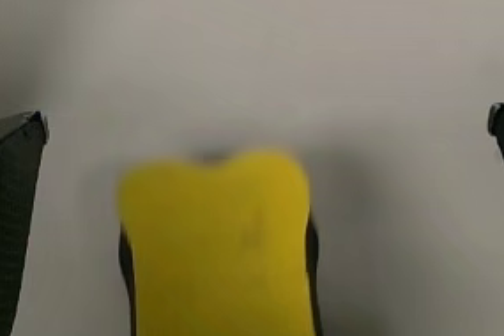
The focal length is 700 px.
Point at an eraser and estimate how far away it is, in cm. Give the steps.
Location: (225, 313)
Edges: (132, 330), (319, 324)
Size in the image = √((319 − 132)² + (330 − 324)²) = 187 px
Actual size ≈ 2.9 cm
Depth = focal length × actual size / size in the image = 700 × 2.9 / 187 = 10.9 cm
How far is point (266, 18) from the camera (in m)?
0.15
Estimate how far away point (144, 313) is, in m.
0.11
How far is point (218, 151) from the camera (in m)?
0.14
